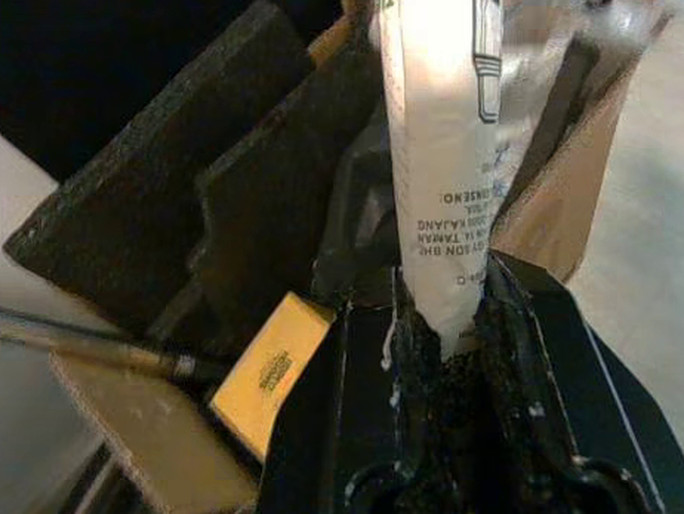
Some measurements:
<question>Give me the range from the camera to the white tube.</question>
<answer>about 0.065 meters</answer>
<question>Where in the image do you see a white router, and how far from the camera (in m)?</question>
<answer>I'd need a view that shows the white router, and this one doesn't.</answer>
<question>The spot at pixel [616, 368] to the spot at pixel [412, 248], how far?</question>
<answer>about 0.027 meters</answer>
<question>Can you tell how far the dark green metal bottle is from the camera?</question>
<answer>No dark green metal bottle in view, so I can't say.</answer>
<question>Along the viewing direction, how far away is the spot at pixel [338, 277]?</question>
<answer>about 0.466 meters</answer>
